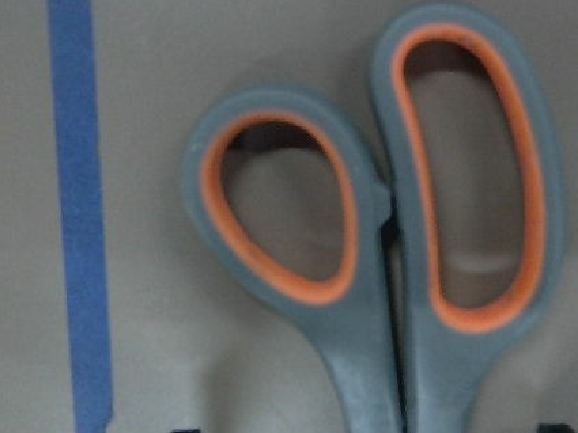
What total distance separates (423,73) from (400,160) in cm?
2.0

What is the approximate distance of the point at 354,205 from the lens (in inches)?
5.23

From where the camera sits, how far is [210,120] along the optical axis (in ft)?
0.449

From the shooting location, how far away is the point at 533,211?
133 millimetres

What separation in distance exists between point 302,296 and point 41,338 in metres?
0.066

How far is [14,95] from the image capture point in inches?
5.70

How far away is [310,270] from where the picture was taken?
0.144 meters

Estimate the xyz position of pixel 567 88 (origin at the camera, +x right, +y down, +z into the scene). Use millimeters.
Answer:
(59, -27, 132)

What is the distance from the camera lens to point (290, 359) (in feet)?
0.489

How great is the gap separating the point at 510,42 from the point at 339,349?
0.075m

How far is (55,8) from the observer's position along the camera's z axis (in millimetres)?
141

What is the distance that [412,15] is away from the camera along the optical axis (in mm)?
130

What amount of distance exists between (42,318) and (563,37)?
0.134m

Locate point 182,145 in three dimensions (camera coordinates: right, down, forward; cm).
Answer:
(-2.4, -1.6, 14.3)

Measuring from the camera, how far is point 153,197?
14.6 cm

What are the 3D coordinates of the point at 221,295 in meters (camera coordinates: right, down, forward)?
(-0.016, 0.018, 0.148)

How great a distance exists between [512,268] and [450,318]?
0.062ft

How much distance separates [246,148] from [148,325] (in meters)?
0.048

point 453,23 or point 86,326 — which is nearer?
point 453,23
